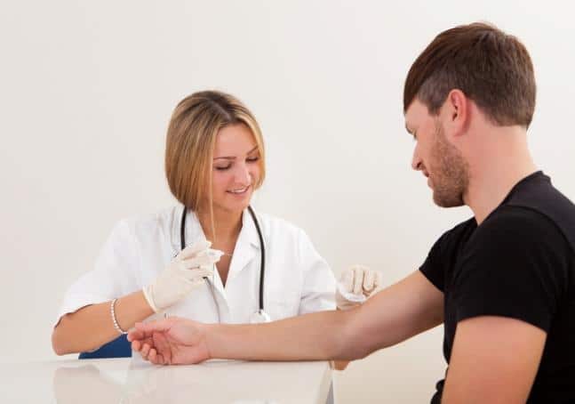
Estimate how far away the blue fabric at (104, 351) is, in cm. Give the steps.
Edge pixels: (78, 355), (131, 349)
True size ≈ 14.5 cm
Size in the image = sqrt((131 - 78)^2 + (355 - 349)^2) = 53 px
Focal length ≈ 790 px
Depth = focal length * true size / size in the image = 790 * 14.5 / 53 = 216.1 cm
